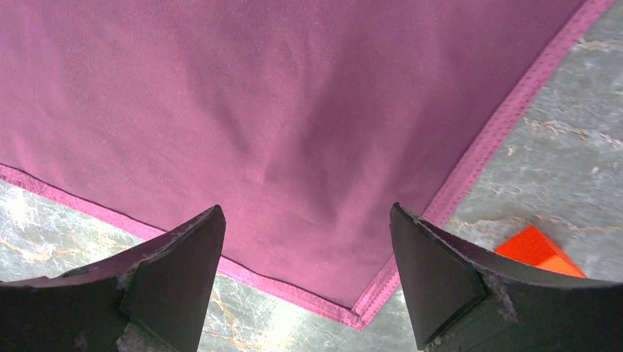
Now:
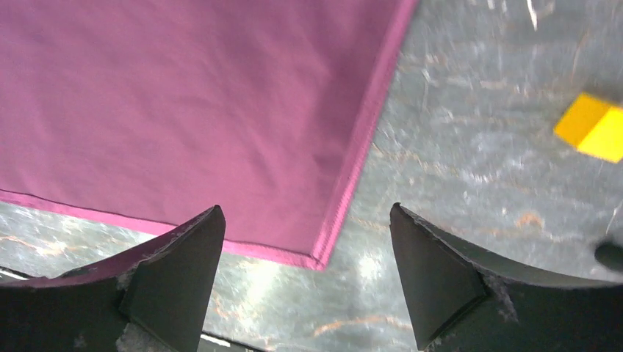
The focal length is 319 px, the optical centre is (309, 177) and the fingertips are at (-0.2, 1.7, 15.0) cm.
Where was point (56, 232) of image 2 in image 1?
[44, 231]
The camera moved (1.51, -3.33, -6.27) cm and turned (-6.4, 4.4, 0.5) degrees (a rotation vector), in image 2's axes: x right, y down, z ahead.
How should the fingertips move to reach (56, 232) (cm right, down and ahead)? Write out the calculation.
Match in image 1: (44, 231)
Lens distortion: small
Corrected for the turn = (44, 231) rotated by (6.4, -4.4, -0.5) degrees = (4, 200)
Parallax in x = 4 - 56 = -52 px
Pixels from centre = 4 - 309 = -305 px
Depth = (focal length · move right - pixels from centre · move ahead) / parallax = (319 · 1.51 - (-305) · (-6.27)) / (-52) = (481.69 - 1912.35) / (-52) = -1430.66 / (-52) = 27.5 cm
Right of the camera ≈ -22.2 cm
Down from the camera ≈ 4.9 cm
From the fingertips = (right, down, depth) - fingertips = (-22.2, 4.9, 27.5) - (-0.2, 1.7, 15.0) = (-22.0, 3.2, 12.5) cm
If I closed now, would that point be between the fingertips? no
